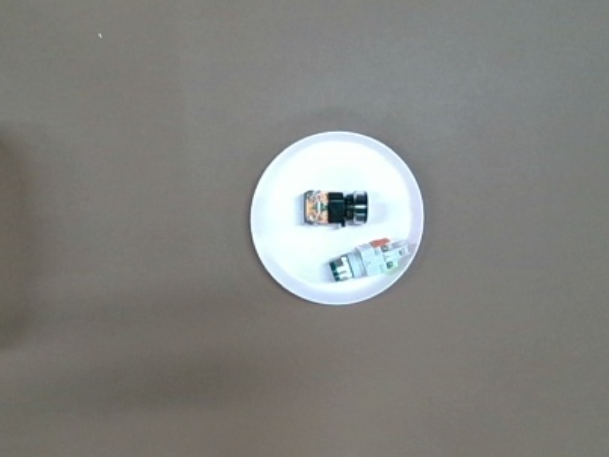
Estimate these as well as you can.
(1) How far is pixel 135,176 from where the picture was taken in centimeters?
Solution: 63.7 cm.
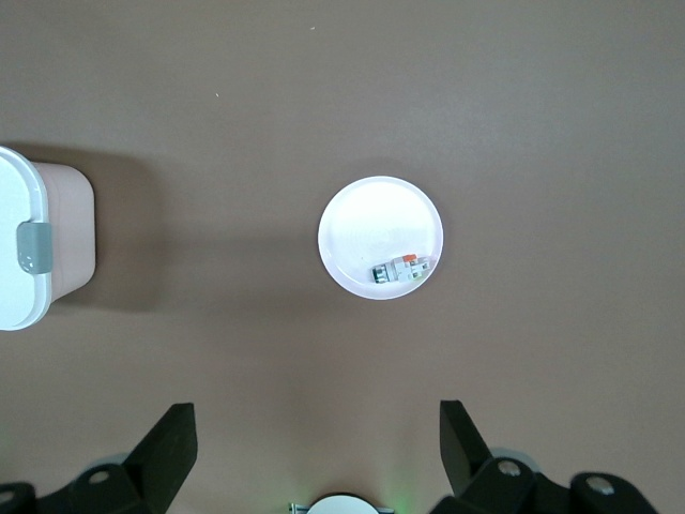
(2) How far is pixel 197,369 from where the picture was taken in centimeters?
Solution: 69.7 cm.
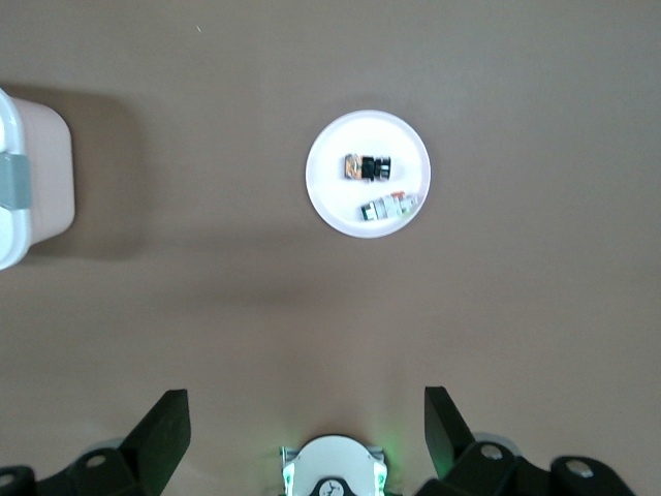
(3) How far is pixel 435,338 from where the picture was taken in centimeters?
Solution: 66.7 cm.
